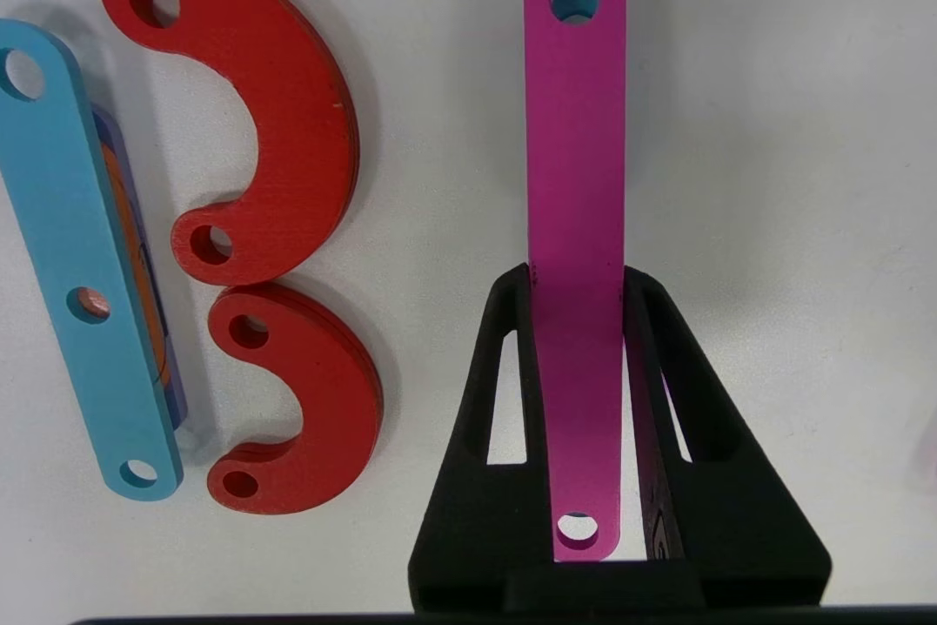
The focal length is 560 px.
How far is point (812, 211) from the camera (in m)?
0.14
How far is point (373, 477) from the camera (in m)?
0.17
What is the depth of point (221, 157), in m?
0.13
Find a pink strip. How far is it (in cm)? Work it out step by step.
Position in the image: (574, 261)
Edge pixels: (530, 280), (624, 280)
Apparent size = 624 - 530 = 94 px
Physical size ~ 1.9 cm
Distance from the camera = focal length * physical size / apparent size = 560 * 1.9 / 94 = 11.3 cm
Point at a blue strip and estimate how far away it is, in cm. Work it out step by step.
Position in the image: (73, 261)
Edge pixels: (35, 269), (126, 245)
Apparent size = sqrt((126 - 35)**2 + (269 - 245)**2) = 94 px
Physical size ~ 2.2 cm
Distance from the camera = focal length * physical size / apparent size = 560 * 2.2 / 94 = 13.1 cm
